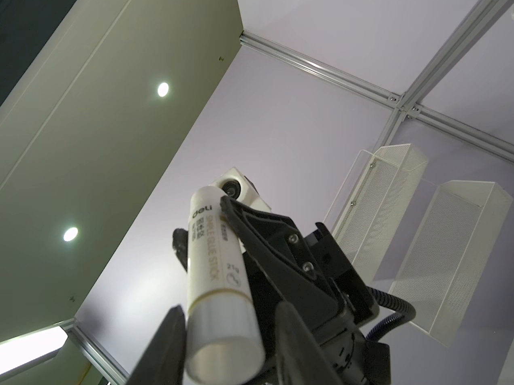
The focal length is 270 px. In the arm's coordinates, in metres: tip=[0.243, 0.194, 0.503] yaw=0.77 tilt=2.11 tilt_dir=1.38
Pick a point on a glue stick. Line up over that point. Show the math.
Glue stick: pixel (214, 263)
Going straight down, the gripper lands at: (229, 319)
Error right in the picture ≈ 0.011 m (measured parallel to the ground, though from here the point appears left of the landing spot)
Error up in the picture ≈ 0.001 m
Picture right, in the arm's axes = (cos(yaw), sin(yaw)) = (cos(0.77), sin(0.77)) = (0.718, 0.696)
Picture up, in the arm's axes = (-sin(yaw), cos(yaw)) = (-0.696, 0.718)
Move = error right × picture right + error up × picture up = 0.011 × (0.718, 0.696) + 0.001 × (-0.696, 0.718) = (0.007, 0.008) m
Target = tip + move = (0.243, 0.194) + (0.007, 0.008) = (0.250, 0.202) m
Length of the move = √(0.007² + 0.008²) = 0.011 m
Lined up before the move (within 0.02 m)? 0.011 < 0.02, so yes
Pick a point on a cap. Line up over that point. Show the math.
Cap: pixel (222, 347)
Going straight down, the gripper lands at: (229, 319)
Error right in the picture ≈ -0.008 m
Error up in the picture ≈ -0.010 m
Picture right, in the arm's axes = (cos(yaw), sin(yaw)) = (cos(0.77), sin(0.77)) = (0.718, 0.696)
Picture up, in the arm's axes = (-sin(yaw), cos(yaw)) = (-0.696, 0.718)
Move = error right × picture right + error up × picture up = -0.008 × (0.718, 0.696) + (-0.010) × (-0.696, 0.718) = (0.001, -0.013) m
Target = tip + move = (0.243, 0.194) + (0.001, -0.013) = (0.244, 0.181) m
Length of the move = √(0.001² + (-0.013)²) = 0.013 m
Lined up before the move (within 0.02 m)? 0.013 < 0.02, so yes
